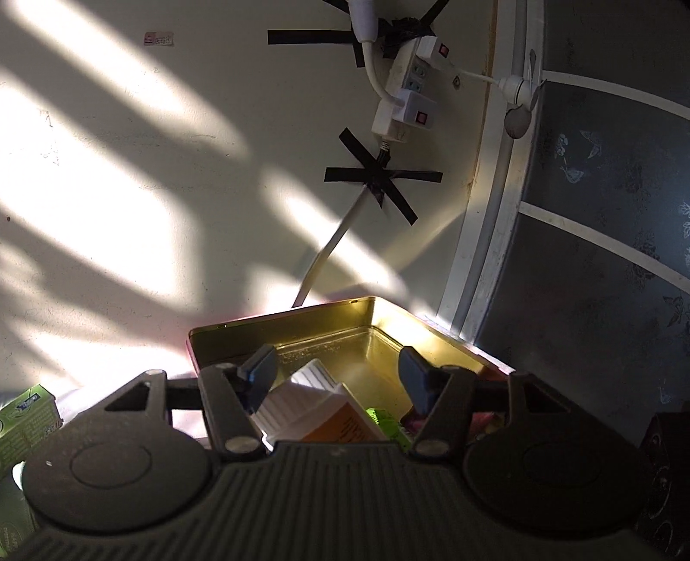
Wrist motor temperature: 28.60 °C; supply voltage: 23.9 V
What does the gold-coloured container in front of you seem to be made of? It seems to be made of thin, shiny metal.
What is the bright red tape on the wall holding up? The tape is black, and it holds a power strip.
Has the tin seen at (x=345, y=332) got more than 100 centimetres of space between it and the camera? no
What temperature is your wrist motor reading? 28.60 °C
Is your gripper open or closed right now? My gripper is open, with a wide gap between its two fingers.
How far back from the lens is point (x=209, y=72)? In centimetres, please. 26.5 centimetres
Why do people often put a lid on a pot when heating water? A lid traps heat and steam, so the water boils sooner.
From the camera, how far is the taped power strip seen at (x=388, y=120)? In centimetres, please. 37.6 centimetres
